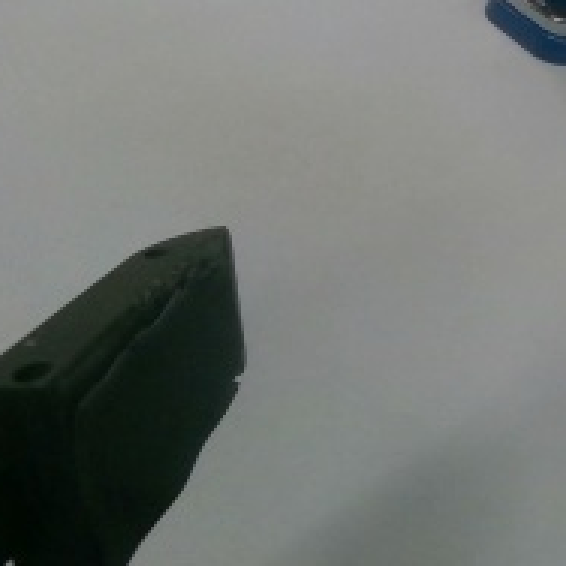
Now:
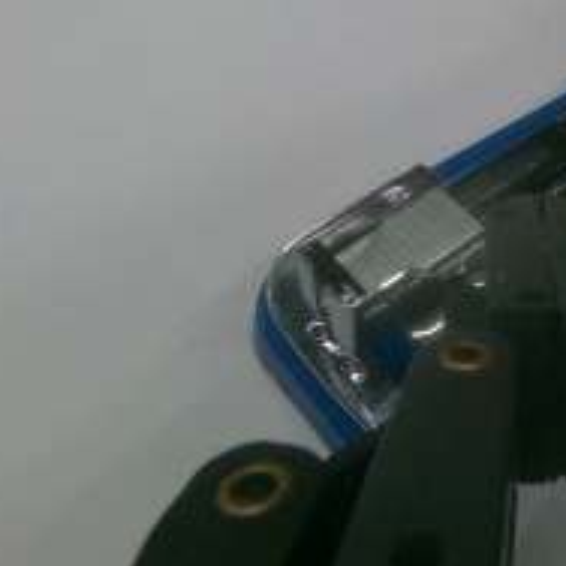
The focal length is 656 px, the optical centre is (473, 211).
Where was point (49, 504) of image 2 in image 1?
[403, 41]
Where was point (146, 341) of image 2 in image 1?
[435, 7]
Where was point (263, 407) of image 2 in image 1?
[490, 31]
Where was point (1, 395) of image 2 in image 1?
[375, 13]
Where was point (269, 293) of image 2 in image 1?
out of view
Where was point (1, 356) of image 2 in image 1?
[373, 3]
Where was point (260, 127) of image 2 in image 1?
out of view
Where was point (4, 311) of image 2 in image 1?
out of view
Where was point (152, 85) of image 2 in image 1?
out of view
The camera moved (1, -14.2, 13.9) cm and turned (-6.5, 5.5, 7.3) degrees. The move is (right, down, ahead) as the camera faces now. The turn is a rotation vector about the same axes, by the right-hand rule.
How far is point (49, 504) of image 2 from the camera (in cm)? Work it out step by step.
Match in image 1: (403, 41)
Lens distortion: small
Corrected for the turn = (403, 41) rotated by (6.5, -5.5, -7.3) degrees = (308, -30)
Shift in y = -30 - 504 = -534 px
Pixels from centre = -30 - 211 = -241 px
Depth = (focal length * move down - pixels from centre * move ahead) / shift = (656 * (-14.2) - (-241) * 13.9) / (-534) = (-9315.2 - (-3349.9)) / (-534) = -5965.3 / (-534) = 11.2 cm
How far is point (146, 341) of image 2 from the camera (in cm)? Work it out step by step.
Match in image 1: (435, 7)
Lens distortion: small
Corrected for the turn = (435, 7) rotated by (6.5, -5.5, -7.3) degrees = (336, -70)
Shift in y = -70 - 341 = -411 px
Pixels from centre = -70 - 211 = -281 px
Depth = (focal length * move down - pixels from centre * move ahead) / shift = (656 * (-14.2) - (-281) * 13.9) / (-411) = (-9315.2 - (-3905.9)) / (-411) = -5409.3 / (-411) = 13.2 cm
